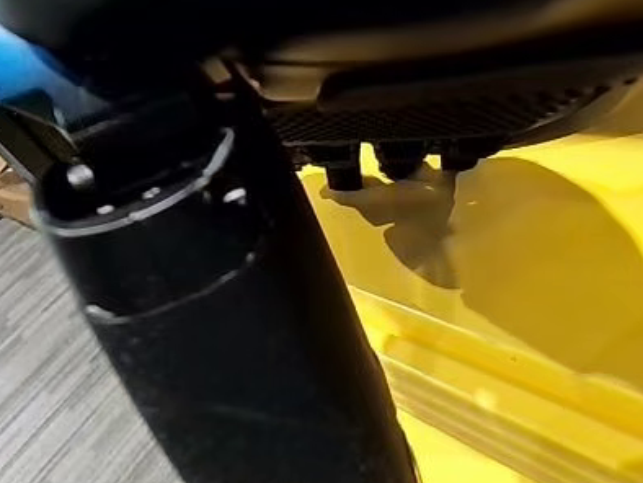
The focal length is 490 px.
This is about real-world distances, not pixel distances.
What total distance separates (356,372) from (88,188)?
35mm

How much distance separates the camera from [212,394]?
0.168 feet

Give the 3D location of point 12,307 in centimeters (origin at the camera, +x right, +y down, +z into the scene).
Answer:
(-78.9, 17.0, 131.7)

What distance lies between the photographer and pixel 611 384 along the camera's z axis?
10.5 cm

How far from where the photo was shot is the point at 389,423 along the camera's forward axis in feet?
0.200

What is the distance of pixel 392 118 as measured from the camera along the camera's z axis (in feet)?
0.222

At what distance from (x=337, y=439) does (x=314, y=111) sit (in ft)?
0.133

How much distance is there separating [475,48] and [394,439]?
4.8cm

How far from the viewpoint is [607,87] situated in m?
0.063

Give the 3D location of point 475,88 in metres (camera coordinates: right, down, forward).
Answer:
(0.019, -0.019, 0.061)

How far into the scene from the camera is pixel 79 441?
919mm

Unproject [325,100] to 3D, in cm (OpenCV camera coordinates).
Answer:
(0.1, -1.8, 6.2)

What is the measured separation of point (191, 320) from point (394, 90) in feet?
0.119

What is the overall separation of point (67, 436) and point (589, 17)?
1085 millimetres

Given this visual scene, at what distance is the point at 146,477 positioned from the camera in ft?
2.665

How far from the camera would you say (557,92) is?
6.1 cm

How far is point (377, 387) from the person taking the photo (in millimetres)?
60
